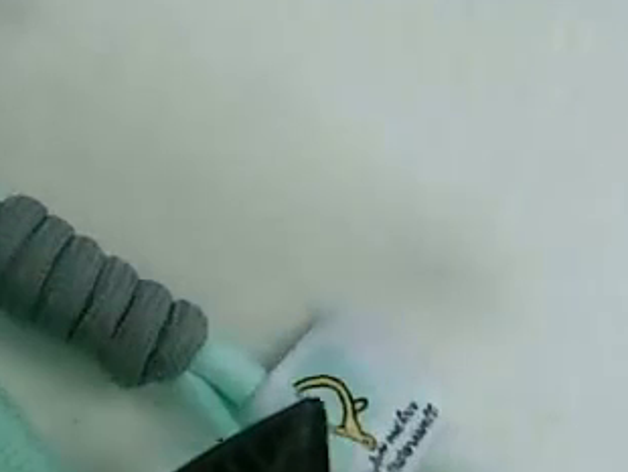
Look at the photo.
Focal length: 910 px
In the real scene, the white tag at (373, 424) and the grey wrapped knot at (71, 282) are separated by 5.9 centimetres, point to point.
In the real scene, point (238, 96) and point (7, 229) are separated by 4.5 centimetres, point to point.
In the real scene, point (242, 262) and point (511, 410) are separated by 5.7 centimetres, point to point.
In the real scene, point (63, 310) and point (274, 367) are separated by 3.7 centimetres, point to point.
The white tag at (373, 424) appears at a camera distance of 16.5 centimetres.
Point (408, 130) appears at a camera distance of 16.9 centimetres.
